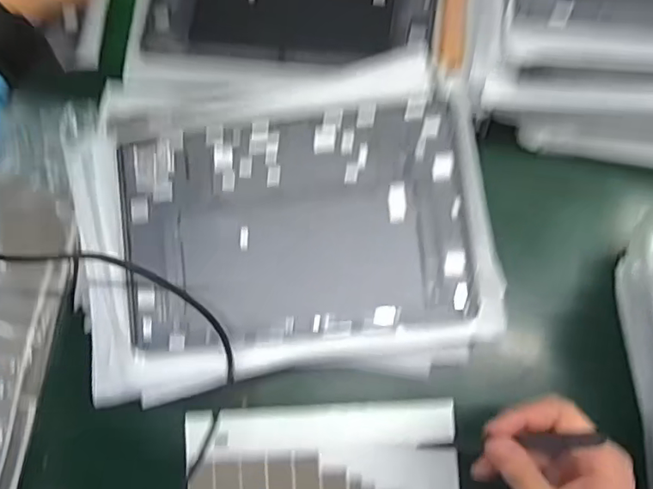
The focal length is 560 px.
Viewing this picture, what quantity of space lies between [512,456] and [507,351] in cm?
13.8

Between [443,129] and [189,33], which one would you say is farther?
[189,33]

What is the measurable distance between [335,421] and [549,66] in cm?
30.4

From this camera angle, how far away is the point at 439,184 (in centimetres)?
42.2

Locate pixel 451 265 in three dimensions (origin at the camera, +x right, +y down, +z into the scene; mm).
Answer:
(91, 17, 408)

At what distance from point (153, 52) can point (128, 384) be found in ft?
0.96

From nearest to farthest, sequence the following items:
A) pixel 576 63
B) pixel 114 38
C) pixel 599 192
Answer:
pixel 576 63 < pixel 599 192 < pixel 114 38

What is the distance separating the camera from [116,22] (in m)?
0.53

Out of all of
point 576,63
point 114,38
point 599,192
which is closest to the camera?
point 576,63

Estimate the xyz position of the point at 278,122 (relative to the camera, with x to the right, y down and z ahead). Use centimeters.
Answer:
(-3.6, -9.0, 43.5)

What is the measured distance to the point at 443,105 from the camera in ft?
1.41

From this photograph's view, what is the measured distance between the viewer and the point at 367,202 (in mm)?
424

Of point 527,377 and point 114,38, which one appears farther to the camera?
point 114,38

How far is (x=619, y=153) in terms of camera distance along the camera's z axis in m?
0.46

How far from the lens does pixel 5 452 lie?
445 mm

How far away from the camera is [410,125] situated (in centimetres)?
43.1

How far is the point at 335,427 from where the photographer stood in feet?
1.44

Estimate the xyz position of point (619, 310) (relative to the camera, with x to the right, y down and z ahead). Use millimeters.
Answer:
(233, 54, 445)

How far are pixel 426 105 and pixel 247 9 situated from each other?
0.21 metres

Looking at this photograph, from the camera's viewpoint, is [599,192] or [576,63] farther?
[599,192]

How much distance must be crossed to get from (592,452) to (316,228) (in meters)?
0.24

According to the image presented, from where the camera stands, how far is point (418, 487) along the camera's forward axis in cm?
42.4

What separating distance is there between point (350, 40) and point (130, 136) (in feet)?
0.71
